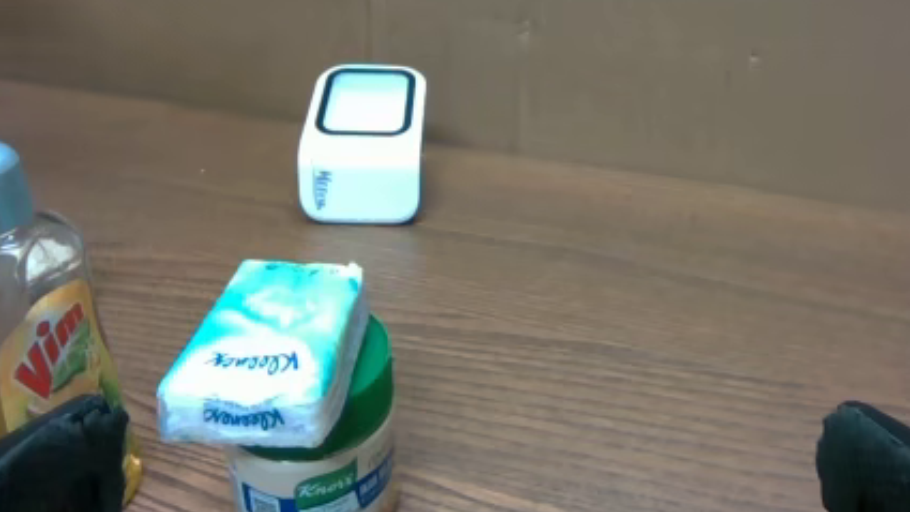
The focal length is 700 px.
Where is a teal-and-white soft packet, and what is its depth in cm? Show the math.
Pixel: (253, 384)
Edges: (182, 351), (357, 357)
Apparent size = √((357 - 182)² + (357 - 351)²) = 175 px
Actual size ≈ 5.6 cm
Depth = focal length × actual size / apparent size = 700 × 5.6 / 175 = 22.4 cm
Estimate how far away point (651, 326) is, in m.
0.422
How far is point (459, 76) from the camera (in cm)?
65.0
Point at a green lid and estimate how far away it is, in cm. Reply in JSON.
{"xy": [373, 373], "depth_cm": 25.1}
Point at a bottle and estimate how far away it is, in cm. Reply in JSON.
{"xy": [11, 352], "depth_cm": 23.8}
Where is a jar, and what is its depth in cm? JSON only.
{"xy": [315, 493], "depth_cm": 25.0}
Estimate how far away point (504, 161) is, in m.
0.641
